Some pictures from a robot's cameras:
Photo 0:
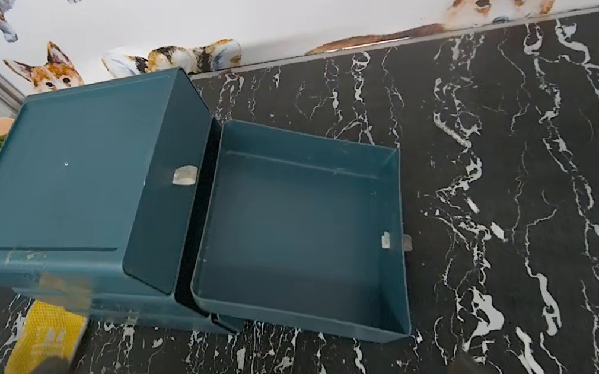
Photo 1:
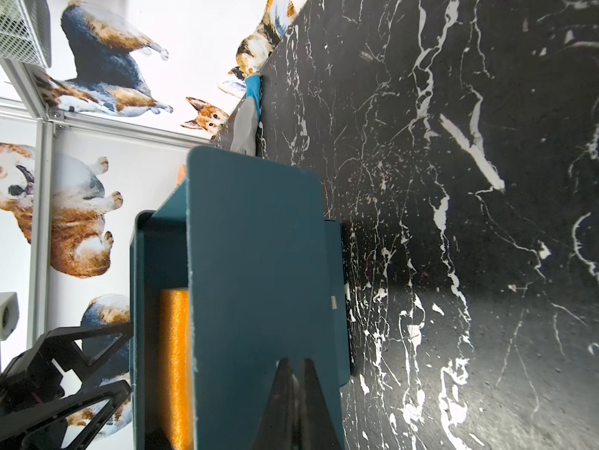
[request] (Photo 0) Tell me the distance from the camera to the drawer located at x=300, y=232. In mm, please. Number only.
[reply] 461
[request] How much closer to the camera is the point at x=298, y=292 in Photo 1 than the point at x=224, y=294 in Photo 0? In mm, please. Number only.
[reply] 299
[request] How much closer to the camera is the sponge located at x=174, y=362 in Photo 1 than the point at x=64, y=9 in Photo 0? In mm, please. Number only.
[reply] 461
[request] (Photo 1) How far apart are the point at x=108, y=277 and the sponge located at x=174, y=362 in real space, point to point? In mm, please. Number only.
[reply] 678
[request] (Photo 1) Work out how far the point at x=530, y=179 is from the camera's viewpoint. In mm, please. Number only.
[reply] 175
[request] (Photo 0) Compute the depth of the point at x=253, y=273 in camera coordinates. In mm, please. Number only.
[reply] 425
